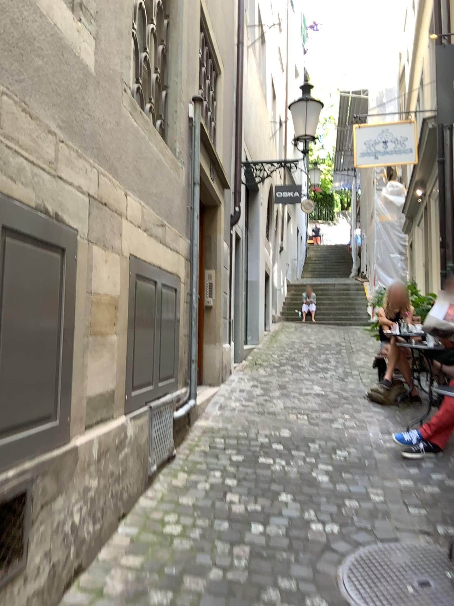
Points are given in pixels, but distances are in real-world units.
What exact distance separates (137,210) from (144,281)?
0.43m

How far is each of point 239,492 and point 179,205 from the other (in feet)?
6.98

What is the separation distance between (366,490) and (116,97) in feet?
8.80

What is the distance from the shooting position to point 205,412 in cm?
464

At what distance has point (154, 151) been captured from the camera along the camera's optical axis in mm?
3227

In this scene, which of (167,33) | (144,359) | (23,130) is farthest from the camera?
(167,33)

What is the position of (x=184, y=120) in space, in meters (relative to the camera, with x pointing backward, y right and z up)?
(-4.23, -0.37, 1.52)

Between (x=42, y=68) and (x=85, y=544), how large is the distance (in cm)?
191

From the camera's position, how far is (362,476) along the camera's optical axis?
3.31 meters

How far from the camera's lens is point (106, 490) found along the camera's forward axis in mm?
2381

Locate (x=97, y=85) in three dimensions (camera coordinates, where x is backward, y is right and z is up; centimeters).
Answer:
(-232, -61, 100)

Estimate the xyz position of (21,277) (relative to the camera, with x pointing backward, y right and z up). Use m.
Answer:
(-1.68, -0.69, 0.08)

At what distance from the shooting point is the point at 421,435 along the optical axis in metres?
3.66

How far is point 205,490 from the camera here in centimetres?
299

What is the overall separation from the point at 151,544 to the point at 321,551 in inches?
31.9

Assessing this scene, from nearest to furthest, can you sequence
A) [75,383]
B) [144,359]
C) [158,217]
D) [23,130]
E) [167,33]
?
[23,130]
[75,383]
[144,359]
[158,217]
[167,33]

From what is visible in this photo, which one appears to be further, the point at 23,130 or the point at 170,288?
the point at 170,288

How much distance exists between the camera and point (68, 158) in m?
2.03

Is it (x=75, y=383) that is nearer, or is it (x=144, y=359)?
(x=75, y=383)

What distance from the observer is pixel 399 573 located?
2.25 meters

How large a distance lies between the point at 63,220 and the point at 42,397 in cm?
69

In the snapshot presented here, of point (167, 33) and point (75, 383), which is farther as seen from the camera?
point (167, 33)

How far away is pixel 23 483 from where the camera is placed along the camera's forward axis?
1.68 m
